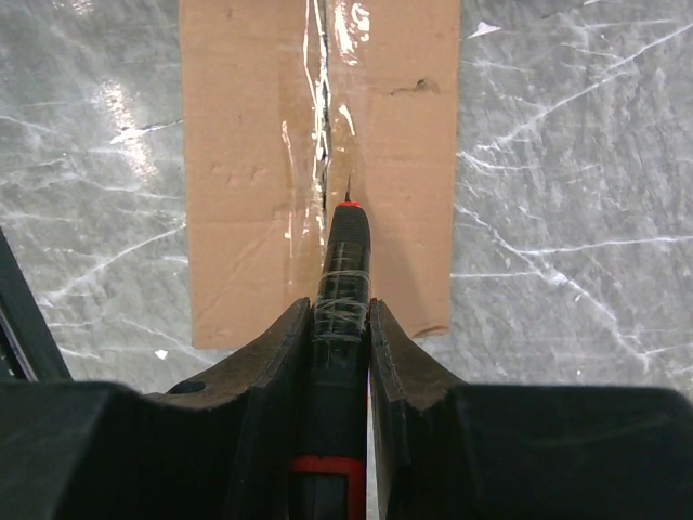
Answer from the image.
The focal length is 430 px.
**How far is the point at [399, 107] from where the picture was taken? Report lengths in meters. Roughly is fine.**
0.25 m

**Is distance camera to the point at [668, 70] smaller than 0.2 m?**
no

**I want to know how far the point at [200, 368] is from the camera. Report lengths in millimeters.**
361 mm

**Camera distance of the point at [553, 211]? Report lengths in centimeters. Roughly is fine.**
39 cm

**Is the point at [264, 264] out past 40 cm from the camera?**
no

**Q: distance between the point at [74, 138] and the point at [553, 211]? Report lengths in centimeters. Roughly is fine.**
41 cm

